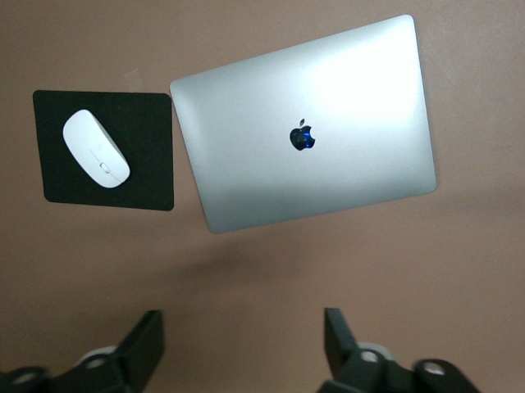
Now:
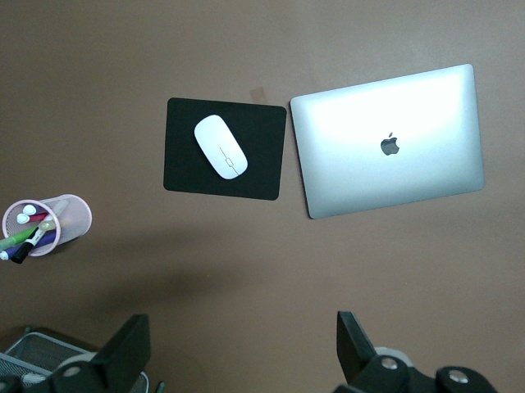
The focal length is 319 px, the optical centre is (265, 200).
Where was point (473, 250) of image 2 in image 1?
[426, 270]
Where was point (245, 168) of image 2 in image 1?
[128, 174]
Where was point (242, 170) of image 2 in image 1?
[124, 177]
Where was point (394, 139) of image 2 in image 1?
[308, 128]
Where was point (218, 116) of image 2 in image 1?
[88, 111]
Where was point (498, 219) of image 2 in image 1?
[459, 229]
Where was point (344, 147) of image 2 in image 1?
[243, 142]
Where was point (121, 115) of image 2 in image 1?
out of view
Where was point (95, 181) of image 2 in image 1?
out of view
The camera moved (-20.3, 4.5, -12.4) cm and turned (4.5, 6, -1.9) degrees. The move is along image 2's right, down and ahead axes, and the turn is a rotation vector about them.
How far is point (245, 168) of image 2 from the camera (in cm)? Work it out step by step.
Match in image 1: (128, 174)
Lens distortion: small
Without the rotation = (128, 174) rotated by (-4.5, -6, 1.9) degrees = (88, 193)
Shift in x = 88 − 245 = -157 px
Pixels from centre = 88 − 265 = -177 px
Depth = (focal length × move right − pixels from centre × move ahead) ÷ shift = (319 × (-20.3) − (-177) × (-12.4)) ÷ (-157) = (-6475.7 − 2194.8) ÷ (-157) = -8670.5 ÷ (-157) = 55.2 cm
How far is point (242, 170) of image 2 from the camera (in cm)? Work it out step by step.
Match in image 1: (124, 177)
Lens distortion: small
Without the rotation = (124, 177) rotated by (-4.5, -6, 1.9) degrees = (83, 196)
Shift in x = 83 − 242 = -159 px
Pixels from centre = 83 − 265 = -182 px
Depth = (focal length × move right − pixels from centre × move ahead) ÷ shift = (319 × (-20.3) − (-182) × (-12.4)) ÷ (-159) = (-6475.7 − 2256.8) ÷ (-159) = -8732.5 ÷ (-159) = 54.9 cm
